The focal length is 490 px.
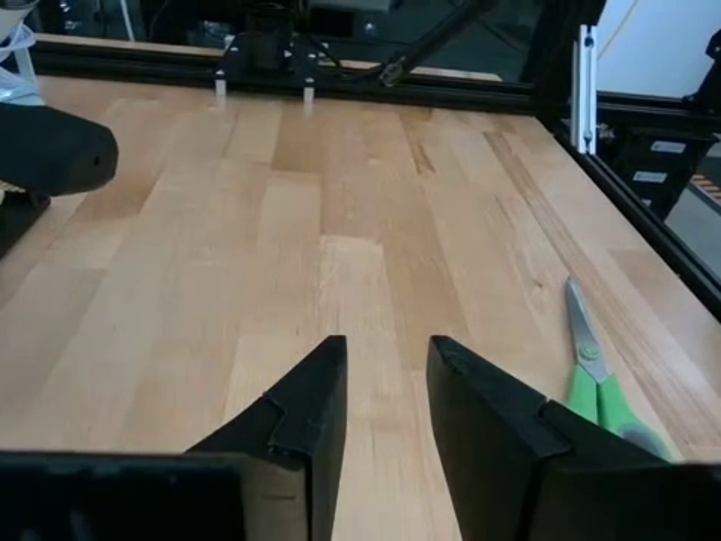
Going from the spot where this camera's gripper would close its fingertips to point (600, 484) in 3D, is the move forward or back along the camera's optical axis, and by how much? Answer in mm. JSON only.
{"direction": "back", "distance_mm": 63}

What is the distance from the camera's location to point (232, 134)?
0.505m

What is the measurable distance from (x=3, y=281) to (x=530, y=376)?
33.2 cm

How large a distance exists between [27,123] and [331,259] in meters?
0.209

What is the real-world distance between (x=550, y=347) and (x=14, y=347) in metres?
0.317

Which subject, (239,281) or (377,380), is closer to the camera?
(377,380)

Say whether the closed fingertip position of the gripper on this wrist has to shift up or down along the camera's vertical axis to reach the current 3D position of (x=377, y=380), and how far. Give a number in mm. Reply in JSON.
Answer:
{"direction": "down", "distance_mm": 42}

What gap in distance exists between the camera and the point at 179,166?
0.438 meters

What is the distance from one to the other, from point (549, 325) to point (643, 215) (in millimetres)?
211

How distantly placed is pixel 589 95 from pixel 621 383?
0.420 m

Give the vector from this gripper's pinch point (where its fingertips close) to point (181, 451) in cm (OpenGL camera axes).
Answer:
(-8.9, -6.6, -11.5)

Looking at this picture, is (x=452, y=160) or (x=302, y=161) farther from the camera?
(x=452, y=160)

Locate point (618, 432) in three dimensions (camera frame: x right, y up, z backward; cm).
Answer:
(13.4, -8.5, -26.0)

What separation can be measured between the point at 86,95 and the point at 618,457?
636mm

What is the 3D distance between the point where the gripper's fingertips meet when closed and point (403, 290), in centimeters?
23.1

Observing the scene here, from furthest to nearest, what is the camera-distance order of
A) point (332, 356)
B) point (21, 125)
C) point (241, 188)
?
point (241, 188)
point (21, 125)
point (332, 356)

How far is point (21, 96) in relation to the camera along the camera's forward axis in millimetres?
478

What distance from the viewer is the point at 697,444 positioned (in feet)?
0.889

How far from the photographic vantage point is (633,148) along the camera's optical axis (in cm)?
68.6

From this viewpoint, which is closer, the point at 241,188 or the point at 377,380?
the point at 377,380

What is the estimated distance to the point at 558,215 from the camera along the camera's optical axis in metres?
0.455

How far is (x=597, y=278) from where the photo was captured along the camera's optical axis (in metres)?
0.383

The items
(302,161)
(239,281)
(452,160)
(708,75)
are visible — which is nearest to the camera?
(239,281)

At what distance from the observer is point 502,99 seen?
646mm

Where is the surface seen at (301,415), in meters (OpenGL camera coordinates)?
(-0.008, -0.020, -0.068)

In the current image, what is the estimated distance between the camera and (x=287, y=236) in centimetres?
37.2

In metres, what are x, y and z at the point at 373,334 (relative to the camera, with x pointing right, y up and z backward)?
(0.007, -0.040, -0.302)
